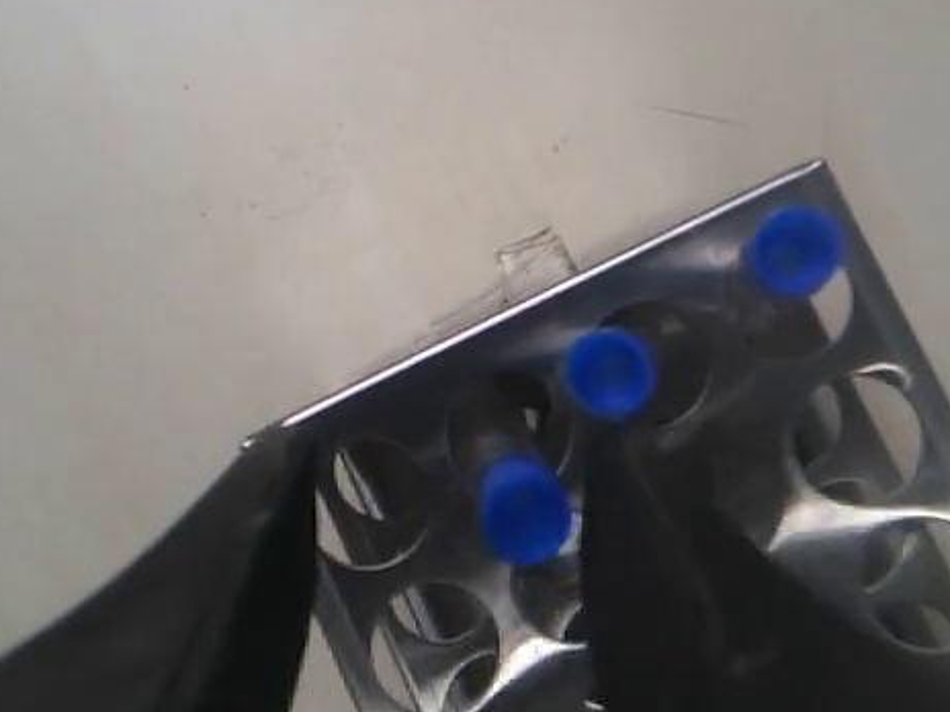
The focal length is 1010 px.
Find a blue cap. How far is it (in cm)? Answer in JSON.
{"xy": [795, 248], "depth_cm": 13.6}
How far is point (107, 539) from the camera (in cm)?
25.1
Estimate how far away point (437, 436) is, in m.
0.167
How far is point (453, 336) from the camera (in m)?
0.169
